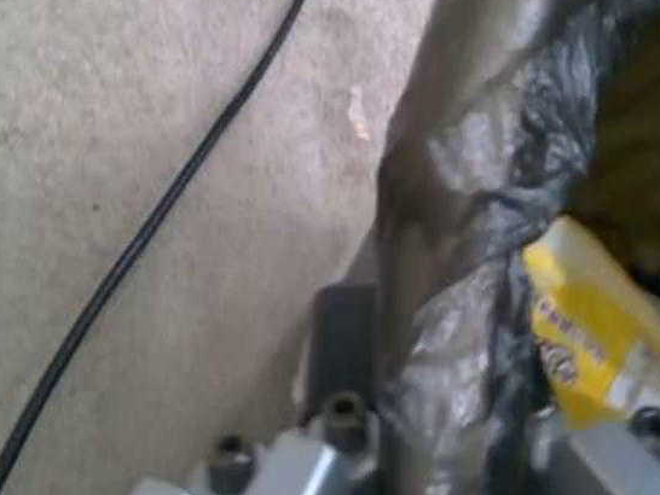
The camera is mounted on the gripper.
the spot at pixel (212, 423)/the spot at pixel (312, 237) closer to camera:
spot at pixel (212, 423)
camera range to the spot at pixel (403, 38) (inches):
17.9
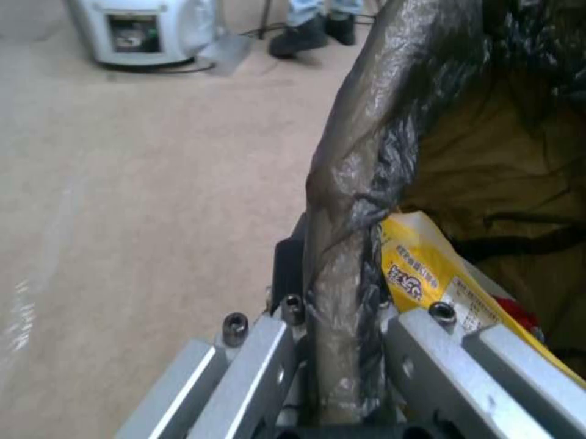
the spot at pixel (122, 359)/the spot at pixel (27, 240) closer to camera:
spot at pixel (122, 359)
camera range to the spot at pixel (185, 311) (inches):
21.2
